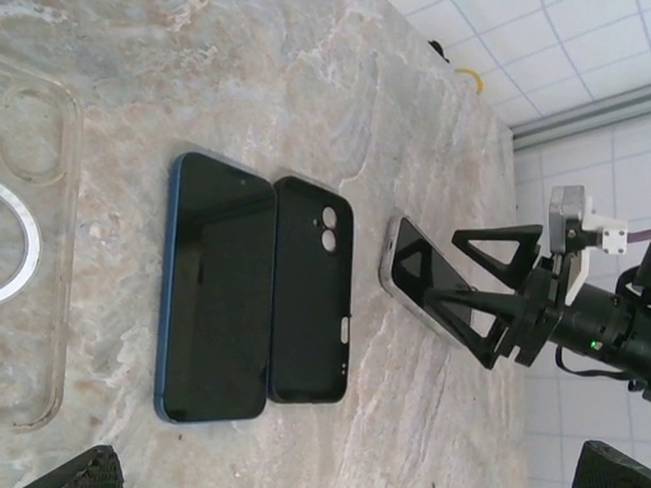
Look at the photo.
Please estimate the real-world length of the dark phone at pixel (221, 222), taking its longest visible dimension. Tell me briefly.
=> Roughly 144 mm.
Estimate how far from the lens the black phone case at pixel (312, 276) is. Tell me briefly.
=> Estimated at 349 mm.
Could you estimate how far the dark phone at pixel (221, 222) is from the camera? Tell me briefly.
=> The depth is 284 mm.
